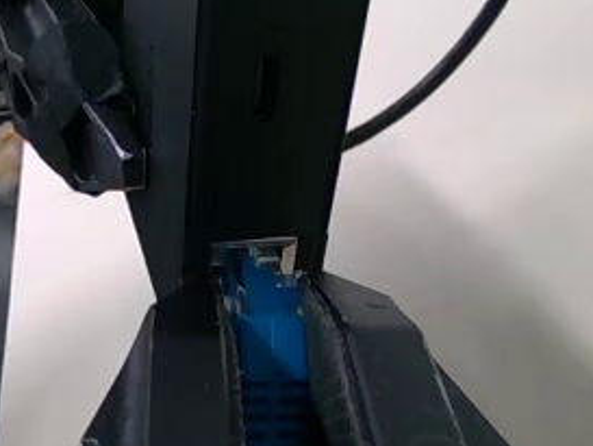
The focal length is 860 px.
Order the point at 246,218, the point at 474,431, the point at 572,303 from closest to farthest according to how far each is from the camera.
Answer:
the point at 474,431
the point at 246,218
the point at 572,303

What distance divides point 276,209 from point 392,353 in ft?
0.095

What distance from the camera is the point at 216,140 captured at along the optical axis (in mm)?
92

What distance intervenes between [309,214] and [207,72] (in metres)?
0.022

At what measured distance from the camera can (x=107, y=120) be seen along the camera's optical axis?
4.47 inches

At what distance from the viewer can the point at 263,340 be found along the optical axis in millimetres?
85

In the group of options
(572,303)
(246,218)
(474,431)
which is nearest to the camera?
(474,431)

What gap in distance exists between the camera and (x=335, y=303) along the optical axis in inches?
3.34

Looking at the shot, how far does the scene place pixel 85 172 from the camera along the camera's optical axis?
12.7cm

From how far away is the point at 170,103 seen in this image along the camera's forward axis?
98mm

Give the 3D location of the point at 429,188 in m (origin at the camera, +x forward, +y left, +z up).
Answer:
(0.336, -0.049, 0.013)

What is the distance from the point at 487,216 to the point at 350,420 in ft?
0.827

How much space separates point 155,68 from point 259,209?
2.2 centimetres

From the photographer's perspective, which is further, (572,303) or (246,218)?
(572,303)

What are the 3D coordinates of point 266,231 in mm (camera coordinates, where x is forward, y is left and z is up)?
(101, 4, -1)

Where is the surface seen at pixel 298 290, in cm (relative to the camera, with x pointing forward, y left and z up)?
(9.2, 0.0, -0.7)

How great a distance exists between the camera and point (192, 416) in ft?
0.220

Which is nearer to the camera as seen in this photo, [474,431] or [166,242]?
[474,431]

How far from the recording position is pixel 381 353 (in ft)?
0.246

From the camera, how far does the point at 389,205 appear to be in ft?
1.114

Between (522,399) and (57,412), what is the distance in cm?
18.9
